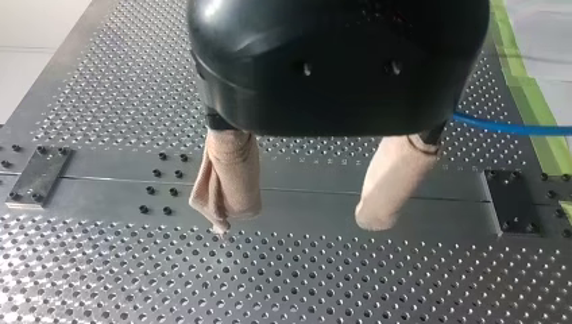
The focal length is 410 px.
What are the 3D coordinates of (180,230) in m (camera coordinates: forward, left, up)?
(0.508, 0.137, -0.069)

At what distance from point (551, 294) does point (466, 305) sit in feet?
0.325

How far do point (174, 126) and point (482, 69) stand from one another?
1.727ft

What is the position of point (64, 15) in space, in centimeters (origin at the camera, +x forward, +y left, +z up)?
(137.3, 75.7, 53.2)

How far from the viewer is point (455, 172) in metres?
0.570

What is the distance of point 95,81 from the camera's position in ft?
2.253

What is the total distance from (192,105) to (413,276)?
414 mm

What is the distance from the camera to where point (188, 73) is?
2.303 ft

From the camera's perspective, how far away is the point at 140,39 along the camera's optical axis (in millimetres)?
761

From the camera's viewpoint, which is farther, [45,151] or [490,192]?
[45,151]

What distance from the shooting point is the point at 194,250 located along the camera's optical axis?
491 mm

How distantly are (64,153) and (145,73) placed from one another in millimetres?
199

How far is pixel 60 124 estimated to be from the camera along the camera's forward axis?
0.622 meters

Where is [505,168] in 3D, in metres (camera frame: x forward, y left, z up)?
(0.575, -0.299, 0.009)

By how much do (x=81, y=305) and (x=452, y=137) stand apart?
1.754 feet

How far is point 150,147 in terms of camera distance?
59.4cm

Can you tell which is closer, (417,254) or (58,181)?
(417,254)

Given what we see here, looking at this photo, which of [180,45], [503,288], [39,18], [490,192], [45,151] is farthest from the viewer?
[39,18]

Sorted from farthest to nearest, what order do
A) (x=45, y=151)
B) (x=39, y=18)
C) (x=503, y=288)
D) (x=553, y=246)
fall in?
1. (x=39, y=18)
2. (x=45, y=151)
3. (x=553, y=246)
4. (x=503, y=288)

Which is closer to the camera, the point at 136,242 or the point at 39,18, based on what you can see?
the point at 136,242

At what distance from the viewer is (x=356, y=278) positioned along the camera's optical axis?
47.0 centimetres

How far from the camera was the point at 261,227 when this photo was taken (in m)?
0.511

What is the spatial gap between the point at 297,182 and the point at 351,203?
0.255 ft
